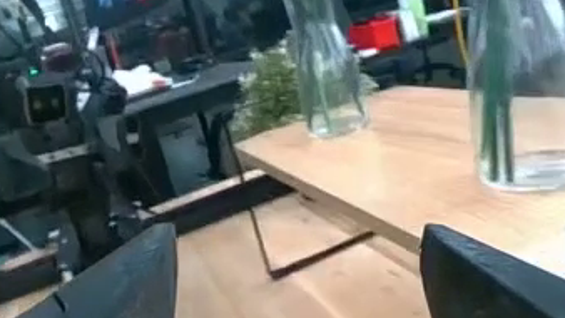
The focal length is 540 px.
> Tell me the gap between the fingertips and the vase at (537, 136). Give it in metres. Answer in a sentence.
The distance from the fingertips to the vase at (537, 136) is 0.192 metres.
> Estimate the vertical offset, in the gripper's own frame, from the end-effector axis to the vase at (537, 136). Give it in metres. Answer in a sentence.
The up/down move of the end effector in its own frame that lines it up with the vase at (537, 136) is 0.027 metres down.
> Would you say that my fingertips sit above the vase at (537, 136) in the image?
No.
